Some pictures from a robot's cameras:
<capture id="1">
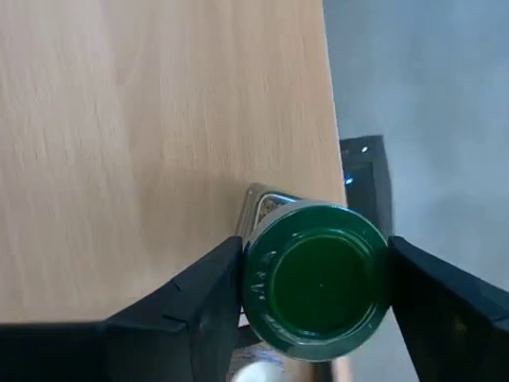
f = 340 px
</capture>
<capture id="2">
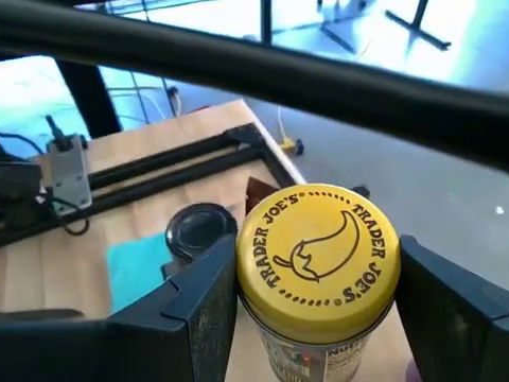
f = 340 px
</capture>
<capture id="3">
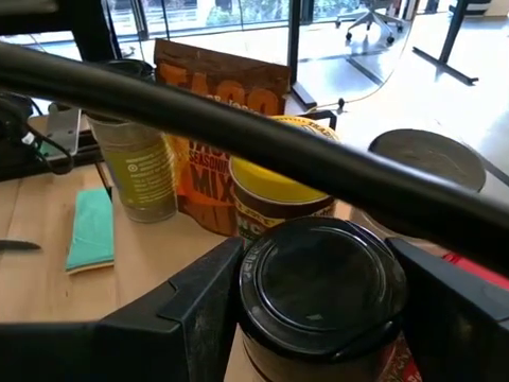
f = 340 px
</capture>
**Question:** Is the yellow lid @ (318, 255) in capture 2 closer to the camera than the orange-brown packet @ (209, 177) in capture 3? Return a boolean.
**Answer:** True

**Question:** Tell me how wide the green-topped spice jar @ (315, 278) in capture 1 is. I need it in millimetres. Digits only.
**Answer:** 40

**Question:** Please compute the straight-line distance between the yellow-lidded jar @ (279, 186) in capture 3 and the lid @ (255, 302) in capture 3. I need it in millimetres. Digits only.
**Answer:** 54

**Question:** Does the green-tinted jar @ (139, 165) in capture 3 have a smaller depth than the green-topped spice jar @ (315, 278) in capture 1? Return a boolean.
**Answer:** False

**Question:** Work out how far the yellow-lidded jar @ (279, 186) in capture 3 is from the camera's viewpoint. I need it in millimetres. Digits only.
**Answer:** 131

